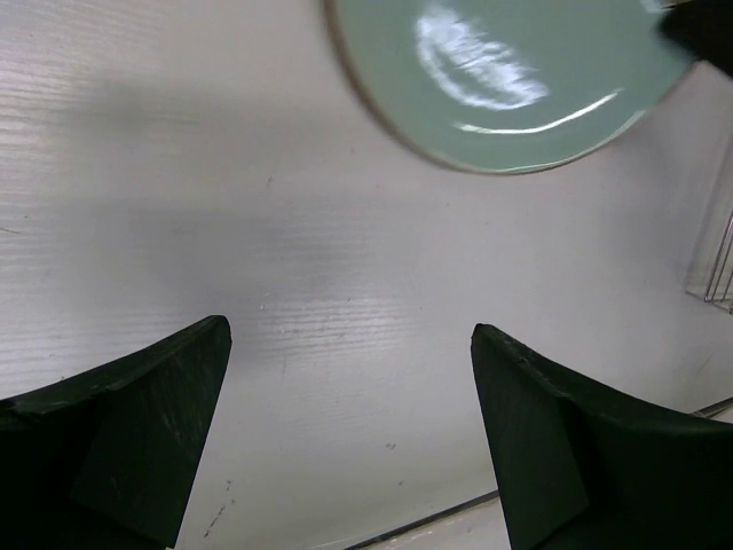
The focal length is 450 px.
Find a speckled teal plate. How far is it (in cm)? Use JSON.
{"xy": [497, 86], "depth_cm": 26.8}
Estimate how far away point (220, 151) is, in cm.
21.7
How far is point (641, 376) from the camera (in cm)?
49.7
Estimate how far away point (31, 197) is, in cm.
18.5
